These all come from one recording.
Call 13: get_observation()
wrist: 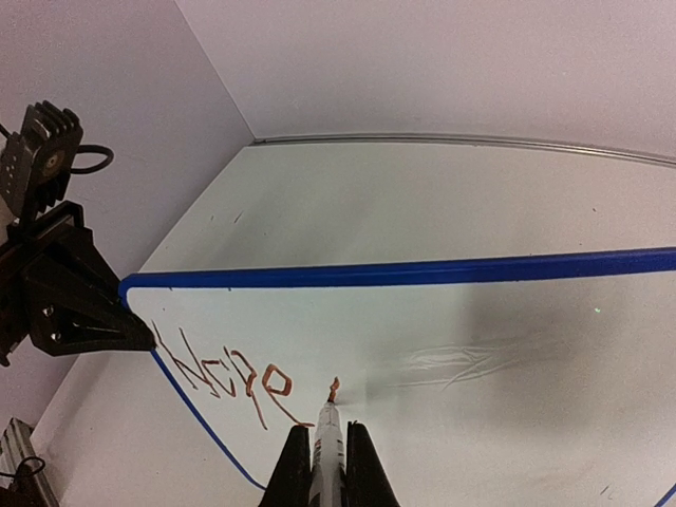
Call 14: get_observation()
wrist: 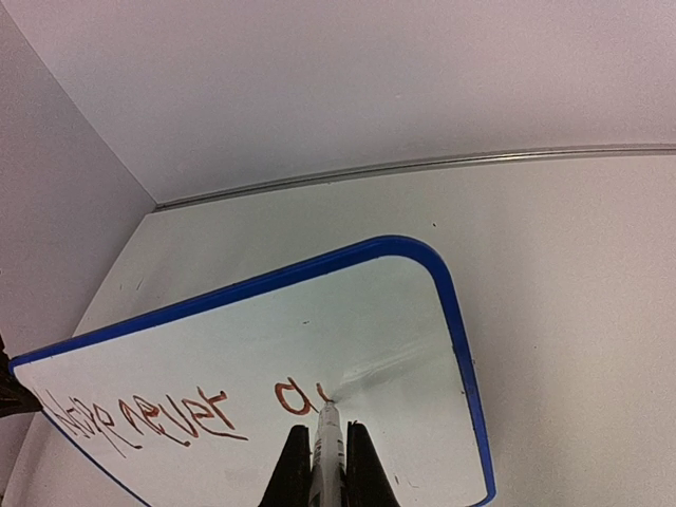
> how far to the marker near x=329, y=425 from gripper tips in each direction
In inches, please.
left: 0.1 in, then up: 0.2 in, then back: 0.0 in
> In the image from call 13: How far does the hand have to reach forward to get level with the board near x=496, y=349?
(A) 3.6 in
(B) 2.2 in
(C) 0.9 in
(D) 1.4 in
C
